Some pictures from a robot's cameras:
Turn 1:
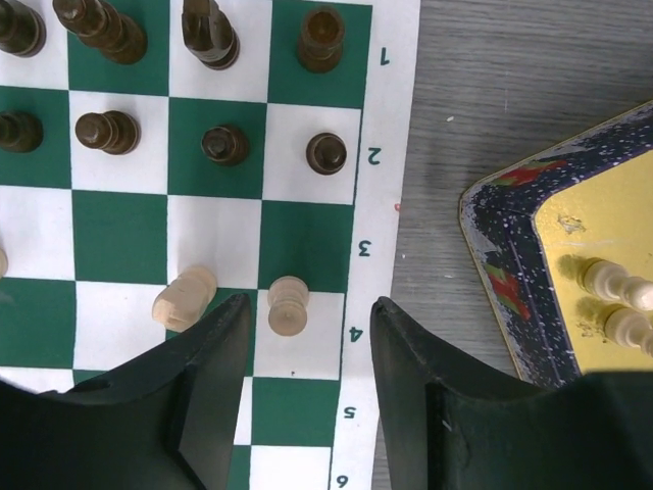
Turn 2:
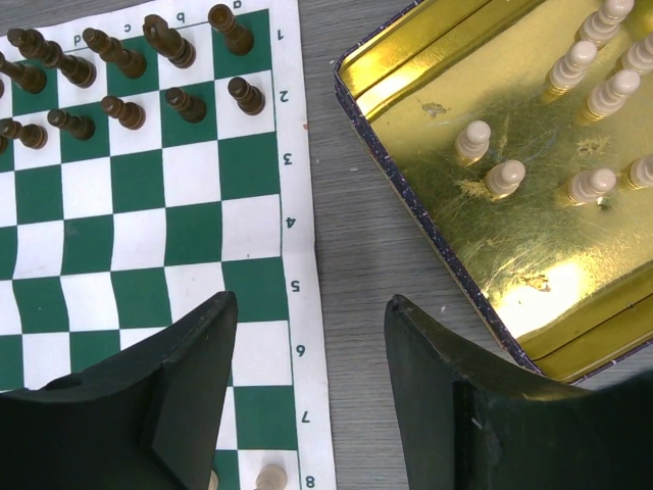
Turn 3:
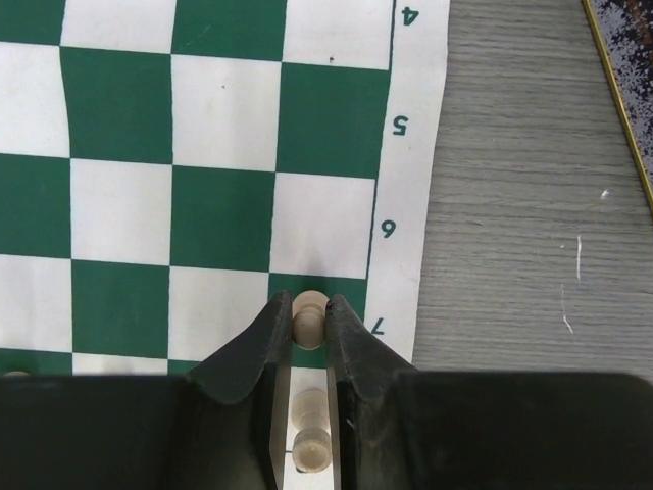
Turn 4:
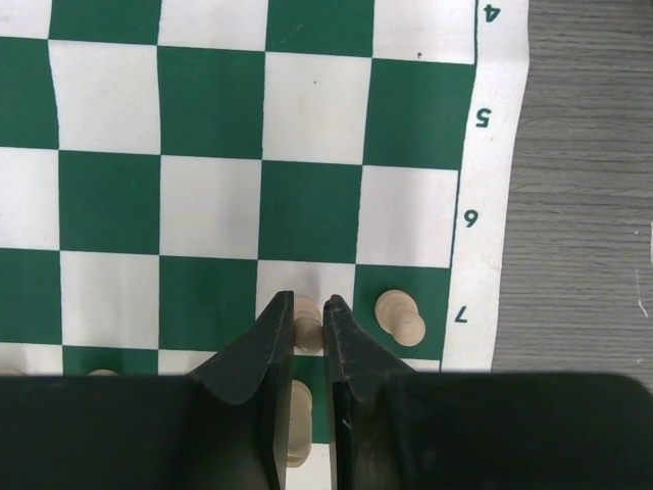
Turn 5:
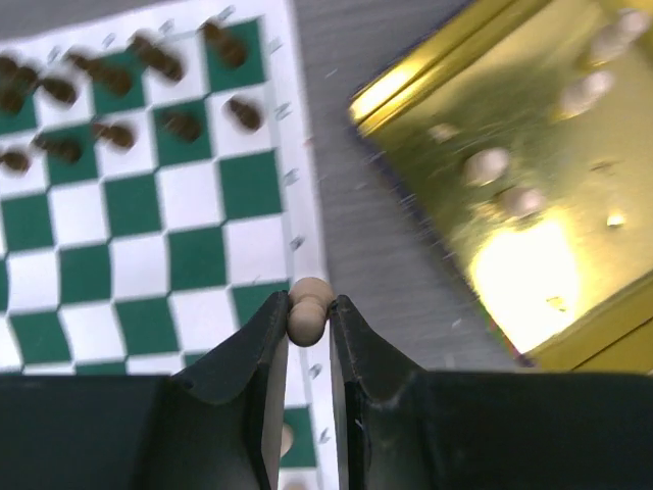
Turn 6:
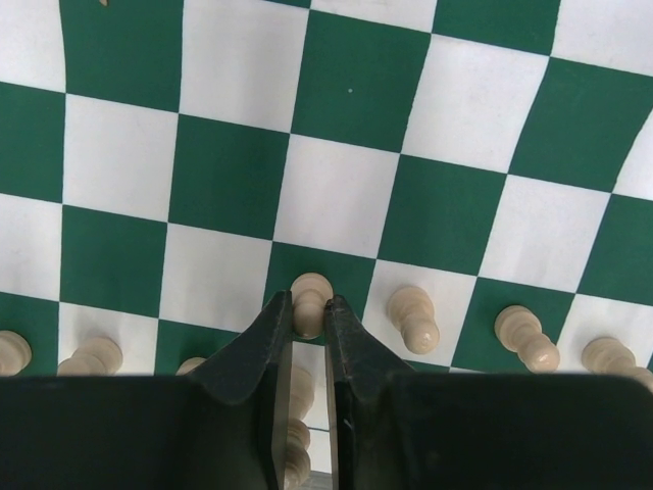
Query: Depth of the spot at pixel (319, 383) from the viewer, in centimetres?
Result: about 16.9 cm
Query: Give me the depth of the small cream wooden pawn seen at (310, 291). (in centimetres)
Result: about 14.5 cm
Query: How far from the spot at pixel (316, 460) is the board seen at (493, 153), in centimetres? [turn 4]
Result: about 13.9 cm
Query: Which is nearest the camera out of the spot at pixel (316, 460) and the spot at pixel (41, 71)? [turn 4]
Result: the spot at pixel (41, 71)
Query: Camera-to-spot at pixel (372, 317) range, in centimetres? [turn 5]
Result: about 24.5 cm
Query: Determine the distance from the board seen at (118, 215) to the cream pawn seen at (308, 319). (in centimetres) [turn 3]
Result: about 8.0 cm
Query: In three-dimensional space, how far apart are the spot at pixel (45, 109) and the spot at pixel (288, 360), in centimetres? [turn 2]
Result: about 23.0 cm
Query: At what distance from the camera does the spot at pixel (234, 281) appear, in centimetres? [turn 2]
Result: about 25.8 cm
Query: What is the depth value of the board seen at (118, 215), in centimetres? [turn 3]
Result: about 15.9 cm
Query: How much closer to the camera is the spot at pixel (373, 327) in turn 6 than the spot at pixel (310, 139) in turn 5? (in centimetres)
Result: 8.3 cm
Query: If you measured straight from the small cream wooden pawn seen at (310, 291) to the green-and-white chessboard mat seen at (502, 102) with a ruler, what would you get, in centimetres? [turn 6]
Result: about 8.6 cm
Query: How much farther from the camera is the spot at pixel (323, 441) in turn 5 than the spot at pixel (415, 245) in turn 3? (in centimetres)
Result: 8.5 cm
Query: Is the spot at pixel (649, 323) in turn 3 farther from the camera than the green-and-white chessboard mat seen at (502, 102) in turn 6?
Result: yes
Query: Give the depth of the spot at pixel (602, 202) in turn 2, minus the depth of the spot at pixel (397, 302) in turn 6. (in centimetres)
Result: 6.5 cm
